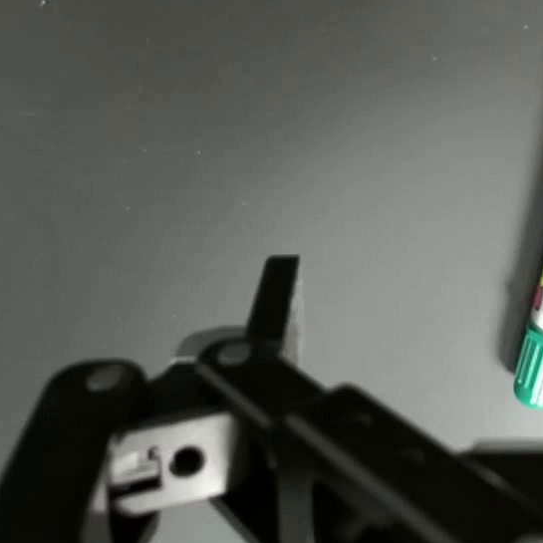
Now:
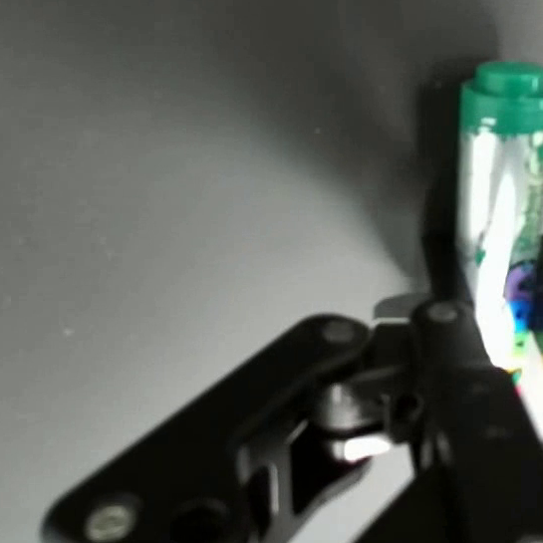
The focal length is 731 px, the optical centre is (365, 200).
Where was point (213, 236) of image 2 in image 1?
[354, 138]
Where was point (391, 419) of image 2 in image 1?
on the gripper
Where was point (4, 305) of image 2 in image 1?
[202, 184]
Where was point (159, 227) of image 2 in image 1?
[316, 129]
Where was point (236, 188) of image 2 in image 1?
[373, 102]
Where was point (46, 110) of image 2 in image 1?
[245, 40]
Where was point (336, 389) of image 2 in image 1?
on the gripper
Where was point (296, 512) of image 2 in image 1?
on the gripper
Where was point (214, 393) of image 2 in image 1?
on the gripper
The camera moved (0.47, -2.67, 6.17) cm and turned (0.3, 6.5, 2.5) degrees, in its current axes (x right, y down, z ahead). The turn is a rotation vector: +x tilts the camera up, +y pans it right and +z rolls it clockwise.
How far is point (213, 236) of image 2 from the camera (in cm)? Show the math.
Match in image 1: (354, 138)
Lens distortion: small
Corrected for the turn = (354, 138) rotated by (-0.3, -6.5, -2.5) degrees = (268, 144)
Disparity in y = 144 - 236 = -92 px
Pixels from centre = 144 - 200 = -56 px
Depth = (focal length * move down - pixels from centre * move ahead) / disparity = (731 * (-2.67) - (-56) * 6.17) / (-92) = (-1951.77 - (-345.52)) / (-92) = -1606.25 / (-92) = 17.5 cm
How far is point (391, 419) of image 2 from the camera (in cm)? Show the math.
Match in image 1: it moves with the camera, so can't triangulate
Estimated depth: about 12.3 cm
